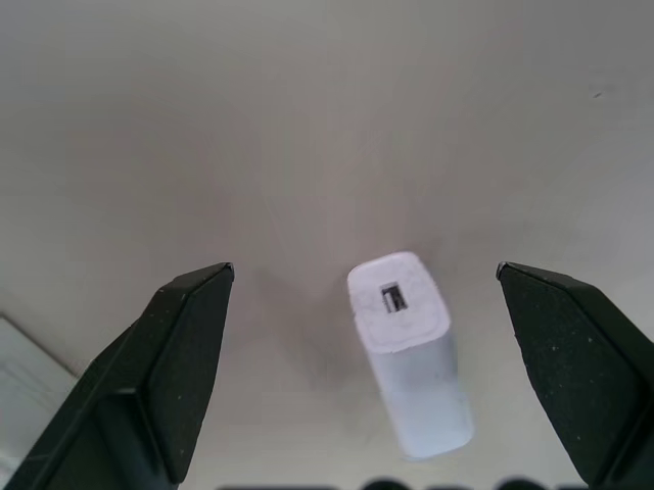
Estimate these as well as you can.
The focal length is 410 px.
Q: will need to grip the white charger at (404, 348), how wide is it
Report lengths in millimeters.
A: 21 mm
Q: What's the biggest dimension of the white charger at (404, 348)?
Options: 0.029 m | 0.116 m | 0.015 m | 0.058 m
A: 0.058 m
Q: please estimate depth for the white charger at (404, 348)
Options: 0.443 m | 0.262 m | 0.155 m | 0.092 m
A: 0.092 m
